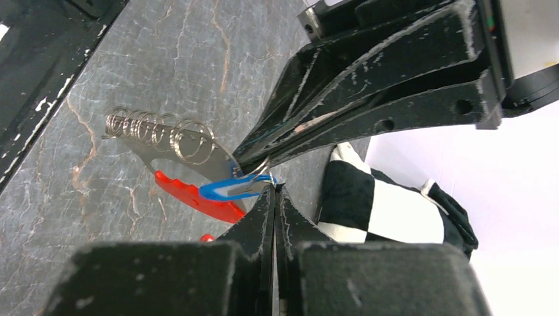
Looking through the camera, the surface at column 72, row 136 is about 30.6 cm away.
From the viewpoint of this photo, the surface at column 356, row 193 is 59.2 cm away.
From the camera's viewpoint, the closer of the surface at column 503, row 165 and the surface at column 84, row 147 is the surface at column 84, row 147.
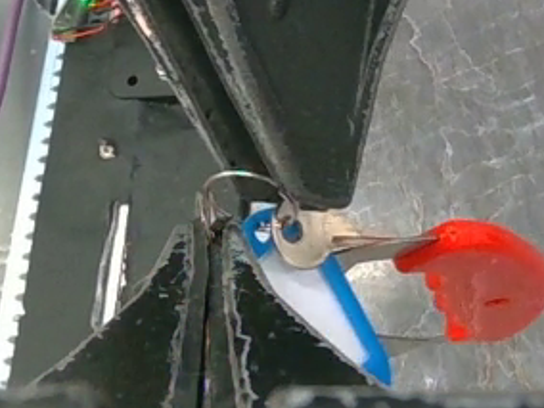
Looking through the camera, the surface at column 430, row 384 is about 37.0 cm away.
From the viewpoint of this photo, the surface at column 238, row 378 is 8.2 cm away.
From the camera's viewpoint, the closer of the surface at column 387, row 311 and the surface at column 223, row 238 is the surface at column 223, row 238.
